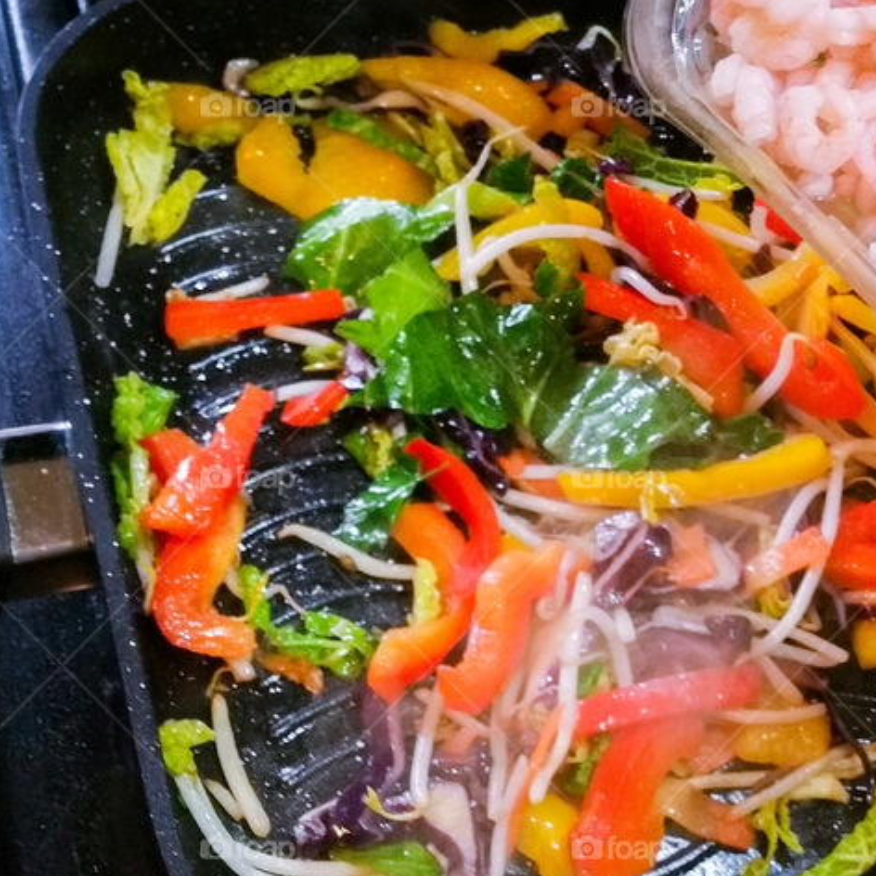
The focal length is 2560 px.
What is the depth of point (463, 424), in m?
0.588
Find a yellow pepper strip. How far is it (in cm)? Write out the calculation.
Position in the image: (700, 481)
Endpoints: (559, 492), (828, 463)
Apparent size = √((828 − 559)² + (492 − 463)²) = 271 px
Physical size ≈ 6.1 cm
Distance from the camera = focal length × physical size / apparent size = 2560 × 6.1 / 271 = 57.6 cm
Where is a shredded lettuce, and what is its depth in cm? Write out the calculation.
Position in the image: (136, 463)
Endpoints: (136, 373), (145, 589)
Apparent size = √((145 − 136)² + (589 − 373)²) = 216 px
Physical size ≈ 4.8 cm
Distance from the camera = focal length × physical size / apparent size = 2560 × 4.8 / 216 = 56.9 cm
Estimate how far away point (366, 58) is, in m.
0.644
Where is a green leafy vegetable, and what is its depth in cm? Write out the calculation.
Position in the image: (639, 422)
Endpoints: (537, 411), (778, 438)
Apparent size = √((778 − 537)² + (438 − 411)²) = 243 px
Physical size ≈ 5.6 cm
Distance from the camera = focal length × physical size / apparent size = 2560 × 5.6 / 243 = 59.0 cm
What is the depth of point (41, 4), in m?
0.623
